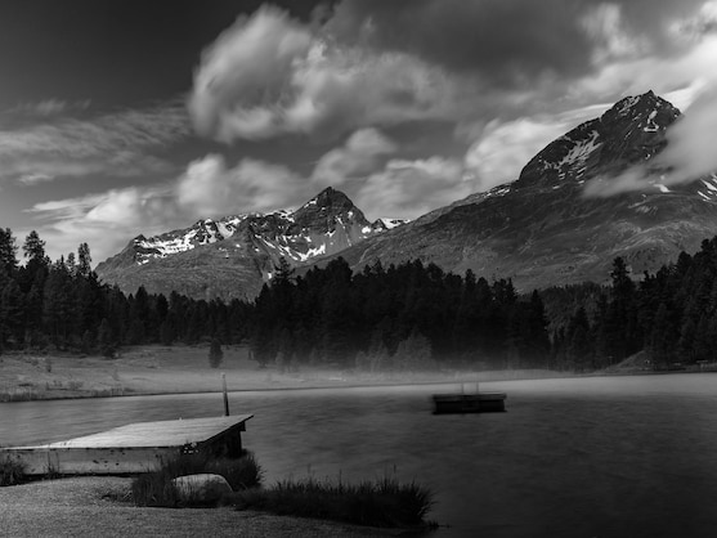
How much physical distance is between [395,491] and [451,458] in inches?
776

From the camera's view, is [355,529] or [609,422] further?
[609,422]

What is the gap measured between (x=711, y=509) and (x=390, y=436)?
29.1m

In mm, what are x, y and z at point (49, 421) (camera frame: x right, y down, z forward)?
(-33102, 16375, 72404)

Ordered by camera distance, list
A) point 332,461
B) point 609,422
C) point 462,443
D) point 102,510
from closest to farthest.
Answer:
point 102,510 < point 332,461 < point 462,443 < point 609,422

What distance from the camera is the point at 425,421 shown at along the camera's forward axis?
6722 cm

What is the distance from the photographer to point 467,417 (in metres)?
72.6

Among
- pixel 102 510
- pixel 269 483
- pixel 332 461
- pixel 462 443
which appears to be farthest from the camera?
pixel 462 443

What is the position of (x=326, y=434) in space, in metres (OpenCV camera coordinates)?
(-2.69, 13.87, 56.50)

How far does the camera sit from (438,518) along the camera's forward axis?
25.7 metres

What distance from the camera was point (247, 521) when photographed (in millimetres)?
19991

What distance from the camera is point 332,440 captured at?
171 ft

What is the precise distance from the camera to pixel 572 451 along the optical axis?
4449cm

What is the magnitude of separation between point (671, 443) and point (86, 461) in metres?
37.4

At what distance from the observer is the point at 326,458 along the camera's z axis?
141 feet

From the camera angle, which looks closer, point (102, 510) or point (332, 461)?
point (102, 510)

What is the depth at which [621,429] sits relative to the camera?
55.5 metres

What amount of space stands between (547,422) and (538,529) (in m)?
40.0

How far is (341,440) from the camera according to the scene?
52.1 meters

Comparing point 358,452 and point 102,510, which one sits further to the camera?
point 358,452

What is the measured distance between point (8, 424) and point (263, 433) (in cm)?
3005

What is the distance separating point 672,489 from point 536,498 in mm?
6990

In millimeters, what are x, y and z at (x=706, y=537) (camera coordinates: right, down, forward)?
(12074, 9331, 23399)
